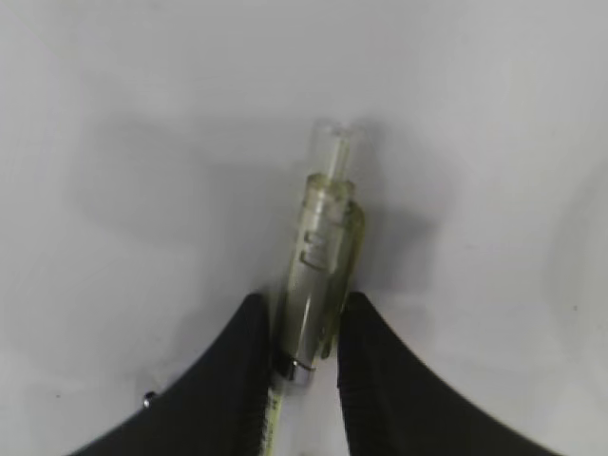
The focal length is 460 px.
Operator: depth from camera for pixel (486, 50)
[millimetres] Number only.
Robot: 100
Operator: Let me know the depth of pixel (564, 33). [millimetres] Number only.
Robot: 100
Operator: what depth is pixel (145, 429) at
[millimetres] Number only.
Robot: 64
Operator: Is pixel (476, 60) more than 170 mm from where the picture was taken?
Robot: no
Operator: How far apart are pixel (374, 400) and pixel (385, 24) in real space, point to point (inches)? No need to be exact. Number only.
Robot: 3
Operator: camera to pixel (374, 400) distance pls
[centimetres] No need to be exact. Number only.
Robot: 7
